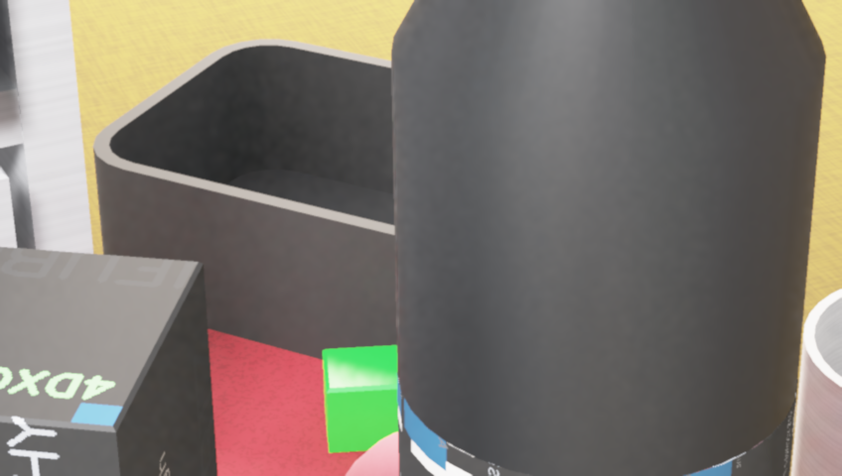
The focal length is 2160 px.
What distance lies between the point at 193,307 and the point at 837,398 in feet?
0.81

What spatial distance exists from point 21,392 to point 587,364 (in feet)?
0.36

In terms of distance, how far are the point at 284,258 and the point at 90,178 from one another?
0.549 ft

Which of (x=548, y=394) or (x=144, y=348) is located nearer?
(x=144, y=348)

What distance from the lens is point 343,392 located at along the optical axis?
0.71 metres

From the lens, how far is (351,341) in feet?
2.49

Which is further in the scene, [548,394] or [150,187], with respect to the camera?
[150,187]

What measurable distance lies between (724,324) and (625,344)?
21mm

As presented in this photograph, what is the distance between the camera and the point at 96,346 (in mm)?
402

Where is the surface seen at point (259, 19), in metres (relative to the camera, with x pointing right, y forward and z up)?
(-0.077, 1.037, 0.105)

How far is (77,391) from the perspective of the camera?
0.39 meters

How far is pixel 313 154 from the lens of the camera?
88.4 centimetres

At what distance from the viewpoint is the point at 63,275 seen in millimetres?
426

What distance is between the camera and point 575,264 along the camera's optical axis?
0.42 m

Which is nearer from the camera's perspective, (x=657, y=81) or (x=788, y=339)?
(x=657, y=81)

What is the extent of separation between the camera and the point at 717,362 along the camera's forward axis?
16.99 inches

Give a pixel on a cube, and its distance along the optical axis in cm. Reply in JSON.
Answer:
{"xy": [359, 397], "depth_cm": 70.8}

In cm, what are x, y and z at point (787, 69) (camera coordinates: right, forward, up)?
(7.1, 41.6, 3.2)
